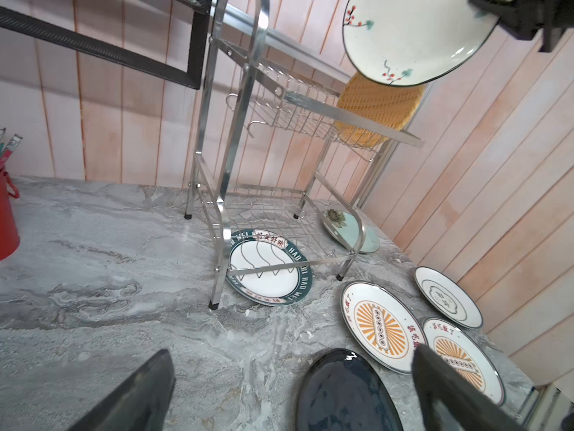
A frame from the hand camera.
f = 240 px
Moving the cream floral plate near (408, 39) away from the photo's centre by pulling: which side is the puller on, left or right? Right
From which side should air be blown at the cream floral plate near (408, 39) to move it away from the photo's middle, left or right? Left
